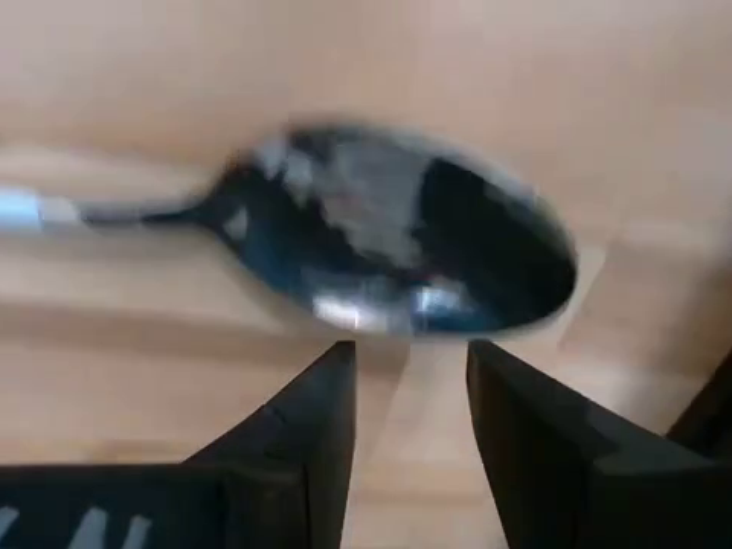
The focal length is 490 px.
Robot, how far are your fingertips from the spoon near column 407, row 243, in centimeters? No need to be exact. 3
